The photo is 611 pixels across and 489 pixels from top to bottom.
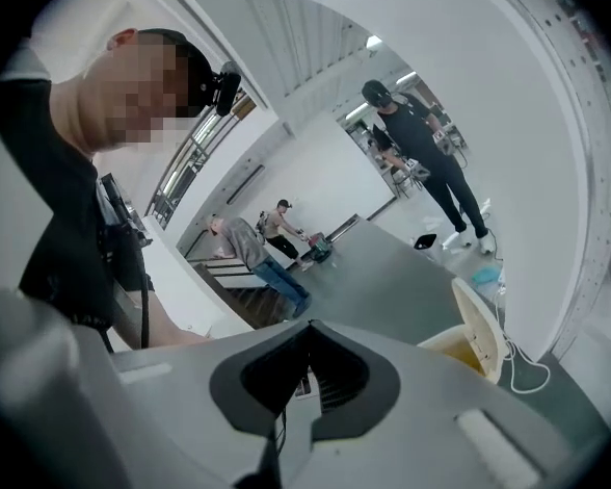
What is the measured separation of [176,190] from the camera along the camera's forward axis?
2886mm

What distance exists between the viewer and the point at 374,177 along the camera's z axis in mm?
3394

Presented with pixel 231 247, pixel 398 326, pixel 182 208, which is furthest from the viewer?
pixel 182 208

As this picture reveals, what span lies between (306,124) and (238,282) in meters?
3.917

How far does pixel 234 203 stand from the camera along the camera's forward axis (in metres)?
3.704

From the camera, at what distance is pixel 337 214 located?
368.3 centimetres

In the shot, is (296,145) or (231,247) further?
(296,145)

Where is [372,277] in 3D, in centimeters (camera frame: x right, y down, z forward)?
(68.1, 33.3, 149.5)

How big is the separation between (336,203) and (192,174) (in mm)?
3262

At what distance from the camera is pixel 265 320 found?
2085mm

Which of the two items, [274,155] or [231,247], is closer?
[231,247]

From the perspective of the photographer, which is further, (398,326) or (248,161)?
(248,161)

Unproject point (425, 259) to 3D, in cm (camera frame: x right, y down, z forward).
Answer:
(99.5, 12.3, 110.0)

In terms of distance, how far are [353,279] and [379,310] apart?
25.41 inches

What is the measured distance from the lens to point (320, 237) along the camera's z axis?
10.502 feet

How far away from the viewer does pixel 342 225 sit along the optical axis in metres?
3.739

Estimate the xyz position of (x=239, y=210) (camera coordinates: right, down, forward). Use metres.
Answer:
(-1.657, -0.849, 3.747)

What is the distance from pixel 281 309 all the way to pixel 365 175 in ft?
11.090

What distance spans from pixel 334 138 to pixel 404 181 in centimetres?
192.6

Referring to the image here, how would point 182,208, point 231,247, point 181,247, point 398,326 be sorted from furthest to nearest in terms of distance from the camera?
point 181,247
point 182,208
point 231,247
point 398,326

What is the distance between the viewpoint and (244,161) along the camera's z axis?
9.126ft

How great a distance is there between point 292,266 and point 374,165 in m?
3.263

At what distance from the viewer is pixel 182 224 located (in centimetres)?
287.3
